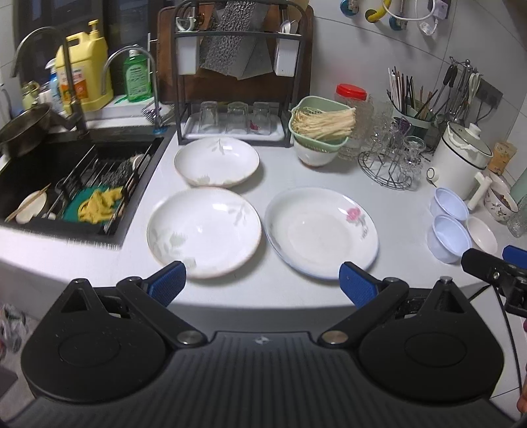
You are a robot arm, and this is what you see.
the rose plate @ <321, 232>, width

8.0 in

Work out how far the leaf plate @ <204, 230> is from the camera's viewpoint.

16.5 in

